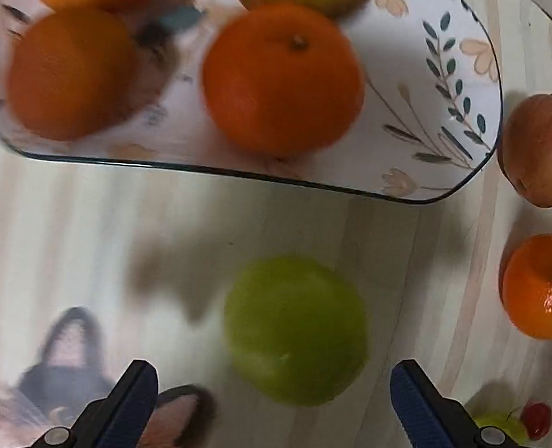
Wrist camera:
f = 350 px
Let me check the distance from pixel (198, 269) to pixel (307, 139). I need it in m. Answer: 0.075
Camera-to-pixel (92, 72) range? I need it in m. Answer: 0.097
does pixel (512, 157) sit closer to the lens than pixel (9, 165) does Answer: no
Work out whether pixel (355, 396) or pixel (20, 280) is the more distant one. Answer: pixel (355, 396)
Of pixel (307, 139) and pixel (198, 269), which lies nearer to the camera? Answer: pixel (307, 139)
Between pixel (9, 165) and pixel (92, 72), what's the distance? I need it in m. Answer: 0.085
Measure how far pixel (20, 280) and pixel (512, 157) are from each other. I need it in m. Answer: 0.270
